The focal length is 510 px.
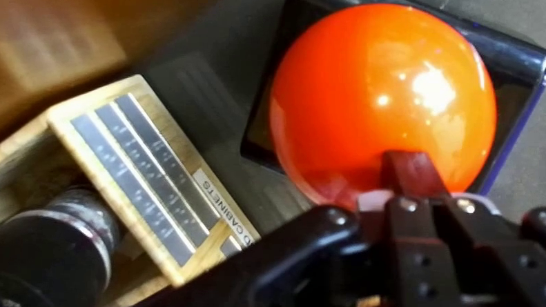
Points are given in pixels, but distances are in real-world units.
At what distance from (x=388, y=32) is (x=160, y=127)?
7.30 inches

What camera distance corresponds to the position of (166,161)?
12.11 inches

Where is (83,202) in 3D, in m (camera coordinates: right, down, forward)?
(-0.095, 0.024, 0.266)

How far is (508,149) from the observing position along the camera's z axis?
21.5 cm

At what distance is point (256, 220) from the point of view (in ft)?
1.180

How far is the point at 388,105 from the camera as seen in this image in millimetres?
163

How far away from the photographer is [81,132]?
0.871 feet

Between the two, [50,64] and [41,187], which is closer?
[50,64]

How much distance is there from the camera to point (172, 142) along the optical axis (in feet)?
1.058

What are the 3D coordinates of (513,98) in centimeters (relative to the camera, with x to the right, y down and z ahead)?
(10.1, -2.3, 20.3)

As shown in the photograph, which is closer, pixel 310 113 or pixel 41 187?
pixel 310 113

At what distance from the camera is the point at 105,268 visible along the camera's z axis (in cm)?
24.7

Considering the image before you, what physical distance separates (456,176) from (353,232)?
0.073 m

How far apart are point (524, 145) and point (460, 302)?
0.226m

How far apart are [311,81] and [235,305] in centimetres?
10.0

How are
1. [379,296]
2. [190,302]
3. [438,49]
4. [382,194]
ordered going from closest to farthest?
[190,302]
[379,296]
[382,194]
[438,49]

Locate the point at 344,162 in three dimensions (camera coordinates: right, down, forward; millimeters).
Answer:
(24, 3, 172)

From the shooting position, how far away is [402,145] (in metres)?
0.164

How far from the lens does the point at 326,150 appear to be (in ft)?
0.570

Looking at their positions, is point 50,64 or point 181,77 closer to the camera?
point 50,64

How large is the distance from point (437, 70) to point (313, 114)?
0.045 meters

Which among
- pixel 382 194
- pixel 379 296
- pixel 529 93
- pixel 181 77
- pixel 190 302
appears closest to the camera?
pixel 190 302

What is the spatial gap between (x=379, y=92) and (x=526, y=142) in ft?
0.522
